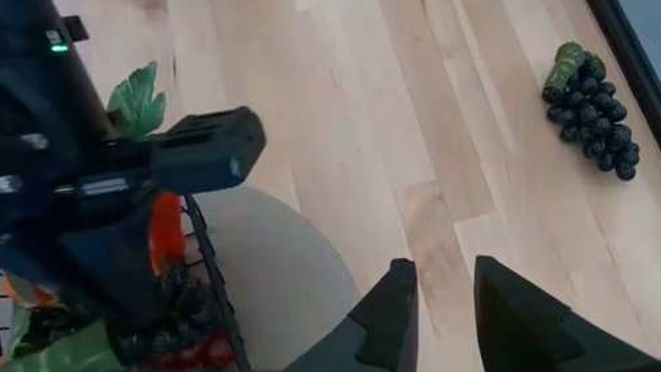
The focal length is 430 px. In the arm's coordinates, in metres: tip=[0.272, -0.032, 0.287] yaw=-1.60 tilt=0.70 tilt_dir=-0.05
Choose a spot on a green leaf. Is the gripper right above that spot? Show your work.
Green leaf: at (135, 99)
Where the gripper would land: (398, 340)
Offset right in the picture ≈ -0.171 m
Offset up in the picture ≈ 0.136 m
Picture right, in the arm's axes = (cos(yaw), sin(yaw)) = (cos(-1.60), sin(-1.60)) = (-0.029, -1.000)
Picture up, in the arm's axes = (-sin(yaw), cos(yaw)) = (1.000, -0.029)
Move = offset right · picture right + offset up · picture up = -0.171 · (-0.029, -1.000) + 0.136 · (1.000, -0.029) = (0.141, 0.167) m
New position = tip + move = (0.272, -0.032) + (0.141, 0.167) = (0.413, 0.135) m
Distance to move = √(0.141² + 0.167²) = 0.219 m
Lined up (within 0.02 m)? 0.219 ≥ 0.02, so no
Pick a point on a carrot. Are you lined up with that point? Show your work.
Carrot: at (167, 236)
Where the gripper would land: (398, 340)
Offset right in the picture ≈ -0.190 m
Offset up in the picture ≈ 0.077 m
Picture right, in the arm's axes = (cos(yaw), sin(yaw)) = (cos(-1.60), sin(-1.60)) = (-0.029, -1.000)
Picture up, in the arm's axes = (-sin(yaw), cos(yaw)) = (1.000, -0.029)
Move = offset right · picture right + offset up · picture up = -0.190 · (-0.029, -1.000) + 0.077 · (1.000, -0.029) = (0.083, 0.188) m
New position = tip + move = (0.272, -0.032) + (0.083, 0.188) = (0.355, 0.156) m
Distance to move = √(0.083² + 0.188²) = 0.206 m
Lined up (within 0.02 m)? 0.206 ≥ 0.02, so no
